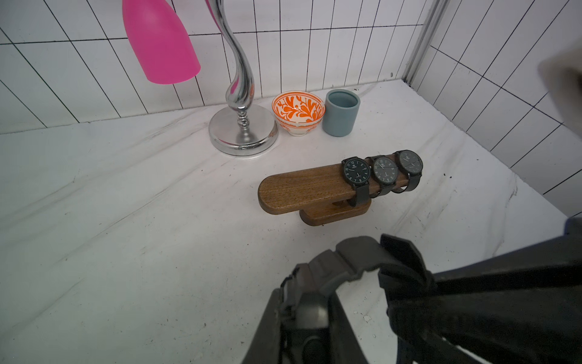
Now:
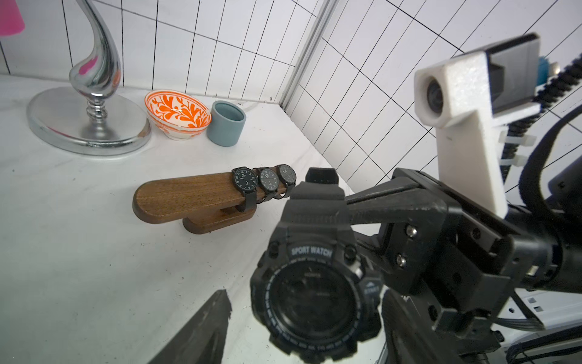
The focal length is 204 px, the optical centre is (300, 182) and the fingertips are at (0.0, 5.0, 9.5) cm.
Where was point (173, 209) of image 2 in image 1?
[286, 202]
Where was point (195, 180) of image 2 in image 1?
[306, 174]
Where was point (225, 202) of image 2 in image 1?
[335, 196]
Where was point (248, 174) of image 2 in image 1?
[359, 165]
